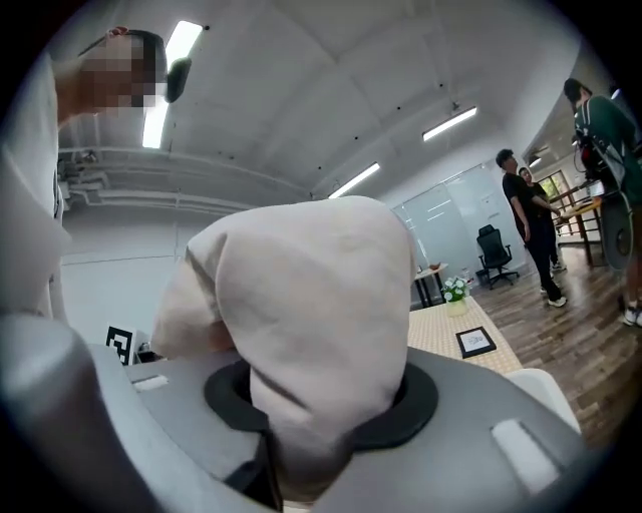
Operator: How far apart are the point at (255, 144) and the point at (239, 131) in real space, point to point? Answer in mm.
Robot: About 383 mm.
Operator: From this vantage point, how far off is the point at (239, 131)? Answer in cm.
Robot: About 179.8 cm.
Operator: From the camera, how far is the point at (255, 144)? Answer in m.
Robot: About 2.153 m.
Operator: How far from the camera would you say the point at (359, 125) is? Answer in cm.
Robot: About 232.7 cm.
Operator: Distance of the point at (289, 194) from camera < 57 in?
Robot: Nope.
